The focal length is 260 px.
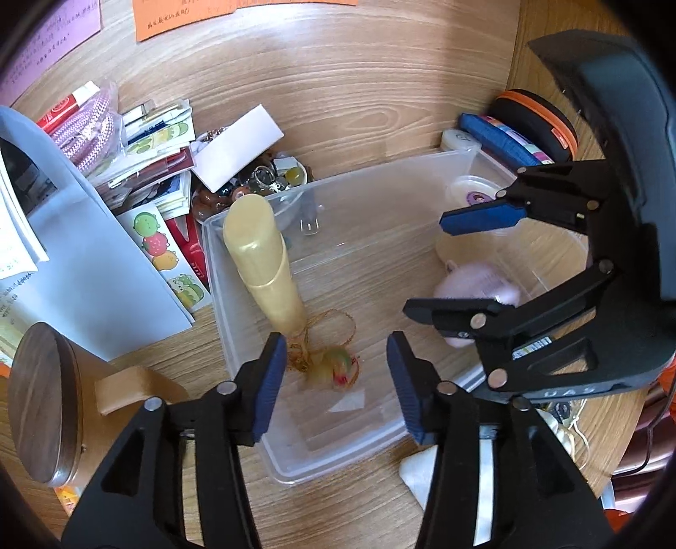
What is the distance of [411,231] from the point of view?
0.811ft

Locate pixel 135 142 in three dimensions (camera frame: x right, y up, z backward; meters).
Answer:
(-0.131, 0.085, -0.114)

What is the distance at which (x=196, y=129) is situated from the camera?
0.632 ft

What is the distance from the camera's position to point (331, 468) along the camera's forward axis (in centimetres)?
8.0

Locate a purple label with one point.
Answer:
(479, 198)

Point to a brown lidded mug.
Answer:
(47, 406)

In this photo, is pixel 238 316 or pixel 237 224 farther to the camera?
pixel 238 316

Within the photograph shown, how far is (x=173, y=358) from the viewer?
17.5 cm

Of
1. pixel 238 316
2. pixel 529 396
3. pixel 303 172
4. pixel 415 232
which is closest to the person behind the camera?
pixel 529 396

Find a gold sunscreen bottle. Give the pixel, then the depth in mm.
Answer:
[266, 266], 115 mm

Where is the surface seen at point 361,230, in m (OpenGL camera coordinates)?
(0.021, 0.040, -0.241)

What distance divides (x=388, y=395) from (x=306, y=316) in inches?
3.21

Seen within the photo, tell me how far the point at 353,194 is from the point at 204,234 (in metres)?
0.115

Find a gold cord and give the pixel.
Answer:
[334,365]

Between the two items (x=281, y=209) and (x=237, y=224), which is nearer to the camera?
(x=237, y=224)

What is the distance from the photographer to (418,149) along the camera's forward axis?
34.9 cm

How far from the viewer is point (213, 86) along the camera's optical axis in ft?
0.560

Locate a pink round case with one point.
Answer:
(478, 292)

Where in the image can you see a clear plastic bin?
(237, 338)

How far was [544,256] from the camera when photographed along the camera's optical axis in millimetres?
232

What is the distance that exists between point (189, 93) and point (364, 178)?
18.0 centimetres

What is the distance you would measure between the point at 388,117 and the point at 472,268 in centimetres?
24.5

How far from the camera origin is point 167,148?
0.364ft
